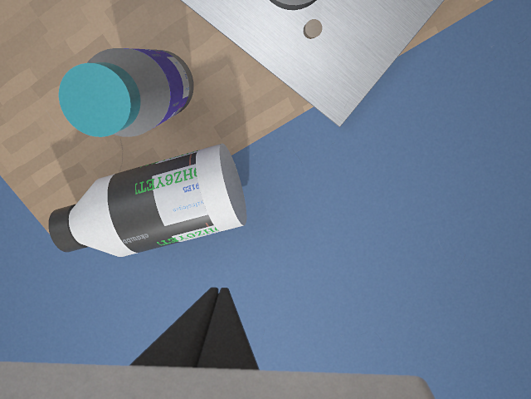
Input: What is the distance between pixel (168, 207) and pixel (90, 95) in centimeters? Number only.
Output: 8.5
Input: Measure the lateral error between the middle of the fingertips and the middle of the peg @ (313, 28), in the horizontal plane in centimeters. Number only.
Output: 9.5
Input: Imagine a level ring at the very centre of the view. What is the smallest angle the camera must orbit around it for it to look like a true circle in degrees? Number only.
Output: 20
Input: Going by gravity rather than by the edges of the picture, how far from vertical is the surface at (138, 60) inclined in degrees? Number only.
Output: 20
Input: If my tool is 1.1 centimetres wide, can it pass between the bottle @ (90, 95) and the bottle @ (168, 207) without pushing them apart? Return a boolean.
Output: true
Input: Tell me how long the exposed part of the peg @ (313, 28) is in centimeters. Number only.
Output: 2.1
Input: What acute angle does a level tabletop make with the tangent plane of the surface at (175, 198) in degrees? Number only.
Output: 18
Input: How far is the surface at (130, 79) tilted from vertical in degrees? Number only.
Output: 0
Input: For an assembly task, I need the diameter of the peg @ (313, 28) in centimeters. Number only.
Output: 0.9
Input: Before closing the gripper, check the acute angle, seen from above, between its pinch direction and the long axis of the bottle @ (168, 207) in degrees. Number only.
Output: 17
